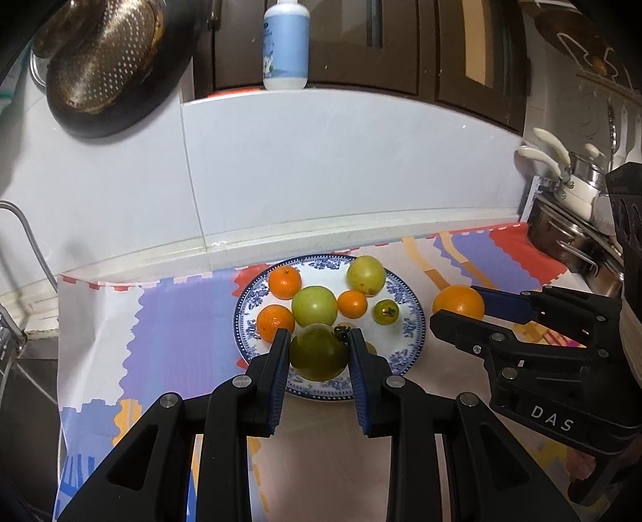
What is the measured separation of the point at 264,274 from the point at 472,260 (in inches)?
13.96

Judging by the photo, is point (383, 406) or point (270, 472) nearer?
point (383, 406)

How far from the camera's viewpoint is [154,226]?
0.933 feet

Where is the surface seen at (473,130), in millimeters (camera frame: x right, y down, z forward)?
(278, -255, 321)

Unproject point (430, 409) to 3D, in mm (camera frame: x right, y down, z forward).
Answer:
(35, 42, 62)

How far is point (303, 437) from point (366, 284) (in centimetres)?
18.2

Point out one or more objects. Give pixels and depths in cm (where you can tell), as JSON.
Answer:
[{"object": "blue-and-white plate", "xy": [405, 317], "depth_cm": 27.1}, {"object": "dark green fruit", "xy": [319, 352], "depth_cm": 10.4}, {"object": "blue bottle", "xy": [286, 44]}]

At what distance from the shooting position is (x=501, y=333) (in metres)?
0.093

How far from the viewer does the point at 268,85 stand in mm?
241

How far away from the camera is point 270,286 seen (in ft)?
0.958

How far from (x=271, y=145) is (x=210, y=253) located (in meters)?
0.167

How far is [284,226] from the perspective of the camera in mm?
348

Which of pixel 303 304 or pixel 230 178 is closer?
pixel 303 304

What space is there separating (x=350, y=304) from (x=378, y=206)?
18.4 cm

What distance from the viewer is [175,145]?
233 millimetres

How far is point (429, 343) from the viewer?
0.825 ft

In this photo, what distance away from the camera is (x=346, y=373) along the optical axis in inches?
8.56

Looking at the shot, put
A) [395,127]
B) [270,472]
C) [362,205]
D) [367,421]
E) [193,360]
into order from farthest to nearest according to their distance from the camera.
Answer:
[362,205]
[395,127]
[193,360]
[270,472]
[367,421]
